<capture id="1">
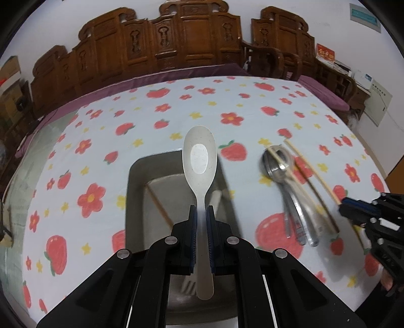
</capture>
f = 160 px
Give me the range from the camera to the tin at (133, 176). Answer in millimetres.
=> 198 millimetres
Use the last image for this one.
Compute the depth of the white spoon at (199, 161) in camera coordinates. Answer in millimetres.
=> 144 millimetres
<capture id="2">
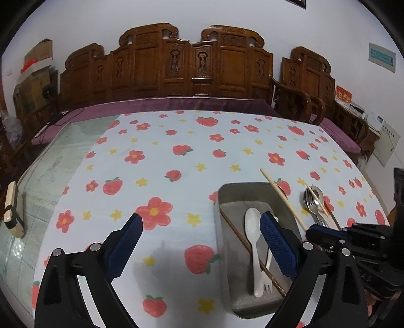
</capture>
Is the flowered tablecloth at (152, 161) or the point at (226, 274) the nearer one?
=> the point at (226, 274)
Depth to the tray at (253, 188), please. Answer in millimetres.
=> 264 millimetres
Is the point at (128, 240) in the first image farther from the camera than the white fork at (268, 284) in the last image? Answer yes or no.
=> no
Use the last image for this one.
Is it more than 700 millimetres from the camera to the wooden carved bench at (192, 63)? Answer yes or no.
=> yes
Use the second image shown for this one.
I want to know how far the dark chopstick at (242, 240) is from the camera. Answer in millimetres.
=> 234 millimetres
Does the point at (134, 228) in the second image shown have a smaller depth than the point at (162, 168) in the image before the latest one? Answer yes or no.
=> yes
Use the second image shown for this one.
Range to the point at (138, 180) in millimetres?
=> 325 millimetres
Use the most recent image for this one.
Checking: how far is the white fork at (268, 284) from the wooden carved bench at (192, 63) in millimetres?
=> 1336 millimetres
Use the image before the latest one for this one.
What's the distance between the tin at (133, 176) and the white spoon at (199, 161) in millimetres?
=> 107 millimetres
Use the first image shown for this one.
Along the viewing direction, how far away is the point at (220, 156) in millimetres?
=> 276 millimetres
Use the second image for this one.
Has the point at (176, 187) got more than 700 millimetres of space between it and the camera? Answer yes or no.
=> no
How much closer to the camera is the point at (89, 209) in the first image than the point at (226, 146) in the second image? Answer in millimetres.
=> 217 millimetres
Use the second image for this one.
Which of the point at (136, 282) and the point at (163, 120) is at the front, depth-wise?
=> the point at (136, 282)
